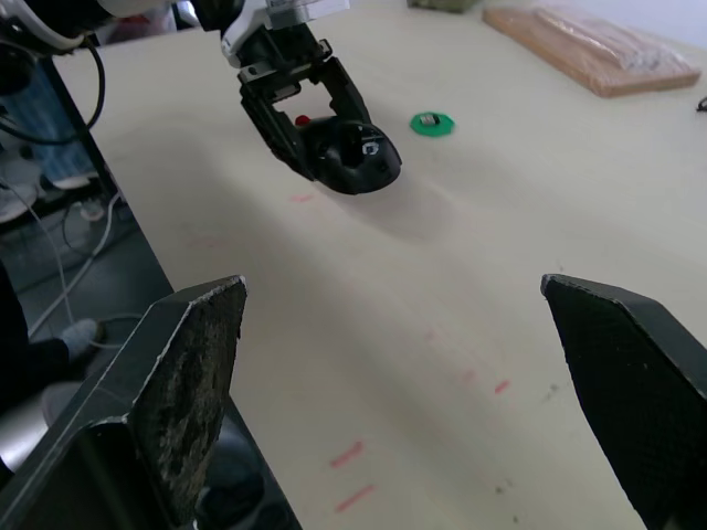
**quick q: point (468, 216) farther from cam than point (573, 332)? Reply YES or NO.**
YES

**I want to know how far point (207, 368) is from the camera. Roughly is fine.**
3 in or so.

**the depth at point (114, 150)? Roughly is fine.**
Around 17 in.

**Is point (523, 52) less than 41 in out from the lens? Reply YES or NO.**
YES

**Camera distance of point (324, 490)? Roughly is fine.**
I'd estimate 9 in.

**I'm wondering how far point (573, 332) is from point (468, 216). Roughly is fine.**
I get 11 in.

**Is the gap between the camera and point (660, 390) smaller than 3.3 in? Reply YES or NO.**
YES

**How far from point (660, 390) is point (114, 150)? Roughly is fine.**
Approximately 20 in.

